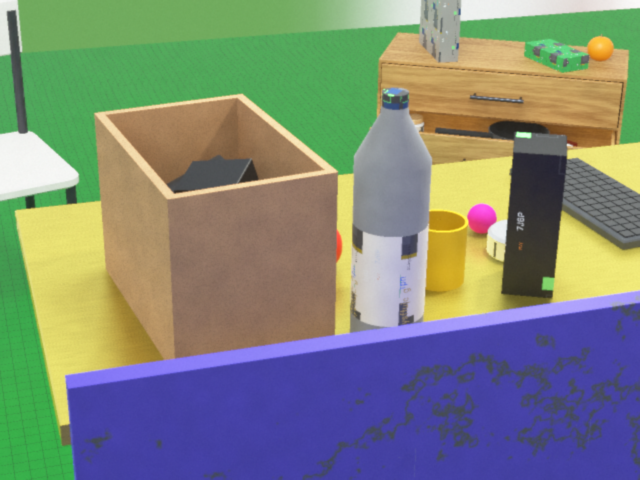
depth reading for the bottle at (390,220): 1.34 m
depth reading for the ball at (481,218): 1.70 m
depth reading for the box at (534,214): 1.50 m
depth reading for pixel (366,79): 5.50 m
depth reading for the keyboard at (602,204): 1.79 m
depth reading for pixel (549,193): 1.49 m
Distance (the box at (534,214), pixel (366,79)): 4.05 m
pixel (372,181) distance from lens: 1.33 m
